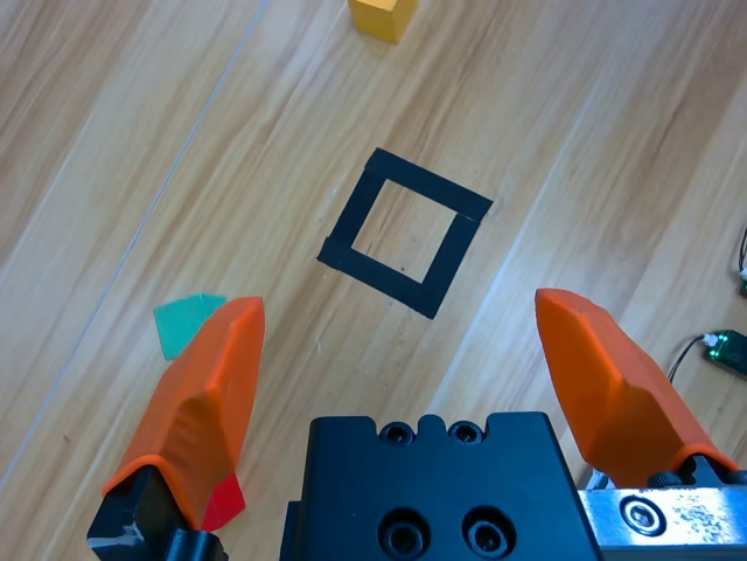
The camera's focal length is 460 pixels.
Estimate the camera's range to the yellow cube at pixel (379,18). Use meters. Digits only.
0.354
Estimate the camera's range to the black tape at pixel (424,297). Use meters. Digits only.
0.350
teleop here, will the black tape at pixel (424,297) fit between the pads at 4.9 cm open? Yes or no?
No.
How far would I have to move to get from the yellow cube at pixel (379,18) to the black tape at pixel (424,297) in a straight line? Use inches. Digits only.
8.6
